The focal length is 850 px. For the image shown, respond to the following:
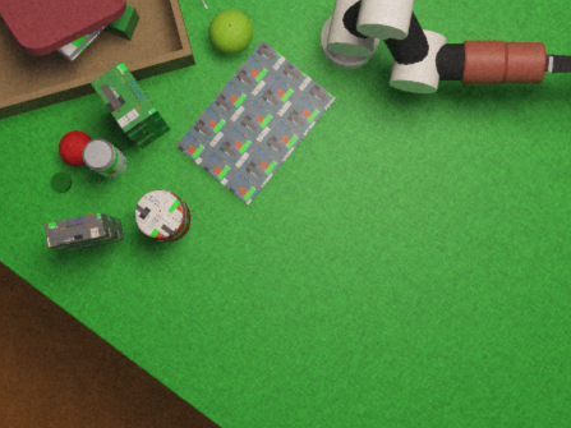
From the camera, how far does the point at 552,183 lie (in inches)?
59.83

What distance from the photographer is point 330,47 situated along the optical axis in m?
1.435

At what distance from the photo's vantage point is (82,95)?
150.9cm

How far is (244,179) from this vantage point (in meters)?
1.501

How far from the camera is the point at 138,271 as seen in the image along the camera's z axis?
149.8 centimetres

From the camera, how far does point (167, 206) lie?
53.96 inches
